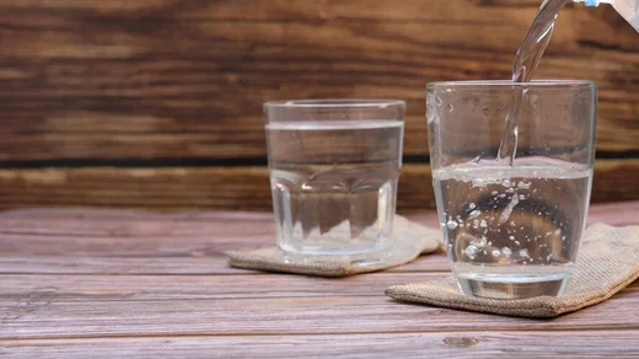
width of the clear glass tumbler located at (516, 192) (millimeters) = 71
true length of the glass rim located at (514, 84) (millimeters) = 76
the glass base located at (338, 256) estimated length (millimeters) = 58
